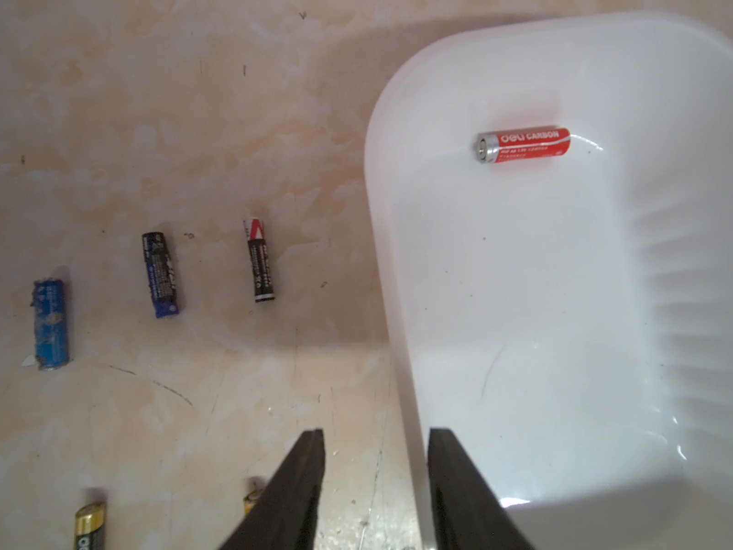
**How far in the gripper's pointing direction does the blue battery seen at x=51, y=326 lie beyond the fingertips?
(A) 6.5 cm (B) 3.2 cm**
(A)

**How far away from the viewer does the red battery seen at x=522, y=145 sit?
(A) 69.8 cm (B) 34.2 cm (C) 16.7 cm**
(C)

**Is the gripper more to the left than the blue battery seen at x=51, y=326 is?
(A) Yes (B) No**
(B)

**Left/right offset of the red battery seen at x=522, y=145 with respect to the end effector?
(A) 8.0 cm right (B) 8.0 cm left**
(A)

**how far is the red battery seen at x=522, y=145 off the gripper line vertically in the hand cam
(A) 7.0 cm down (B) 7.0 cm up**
(B)

